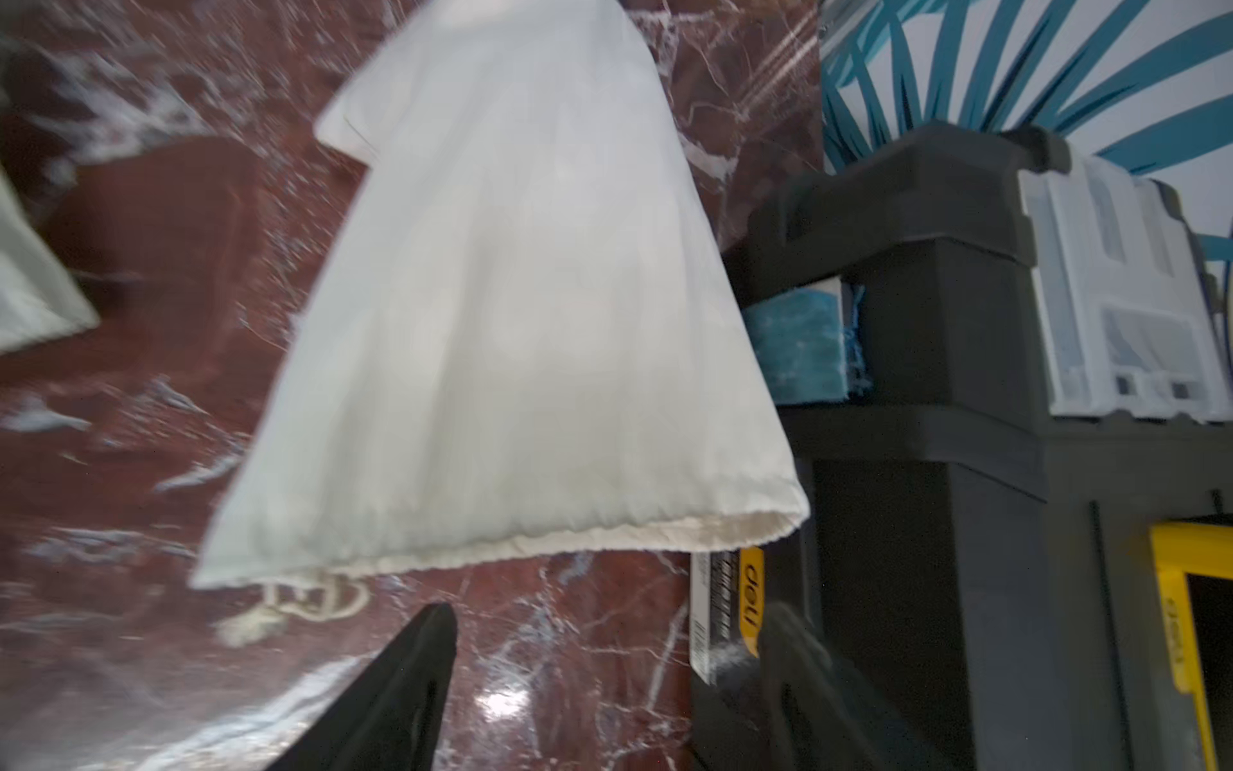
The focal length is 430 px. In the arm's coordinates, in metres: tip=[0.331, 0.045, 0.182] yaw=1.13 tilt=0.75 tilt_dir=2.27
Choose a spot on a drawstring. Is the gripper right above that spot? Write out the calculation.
Drawstring: at (241, 630)
Where the gripper would land: (502, 533)
Gap right in the image ≈ -0.118 m
Gap up in the image ≈ -0.037 m
Image right, in the arm's axes = (cos(yaw), sin(yaw)) = (cos(1.13), sin(1.13)) = (0.427, 0.904)
Image up, in the arm's axes = (-sin(yaw), cos(yaw)) = (-0.904, 0.427)
Move = gap right * image right + gap up * image up = -0.118 * (0.427, 0.904) + (-0.037) * (-0.904, 0.427) = (-0.017, -0.122) m
Target = tip + move = (0.331, 0.045) + (-0.017, -0.122) = (0.314, -0.077) m
Distance to move = sqrt((-0.017)^2 + (-0.122)^2) = 0.123 m
Lined up (within 0.02 m)? 0.123 >= 0.02, so no
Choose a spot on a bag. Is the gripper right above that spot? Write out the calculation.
Bag: at (520, 399)
Where the gripper would land: (502, 533)
Gap right in the image ≈ -0.018 m (as if seen from straight overhead; perspective puts the point's pixel right of the landing spot)
Gap up in the image ≈ 0.049 m
Image right, in the arm's axes = (cos(yaw), sin(yaw)) = (cos(1.13), sin(1.13)) = (0.427, 0.904)
Image up, in the arm's axes = (-sin(yaw), cos(yaw)) = (-0.904, 0.427)
Move = gap right * image right + gap up * image up = -0.018 * (0.427, 0.904) + 0.049 * (-0.904, 0.427) = (-0.052, 0.005) m
Target = tip + move = (0.331, 0.045) + (-0.052, 0.005) = (0.279, 0.050) m
Distance to move = sqrt((-0.052)^2 + 0.005^2) = 0.052 m
Lined up (within 0.02 m)? 0.052 >= 0.02, so no
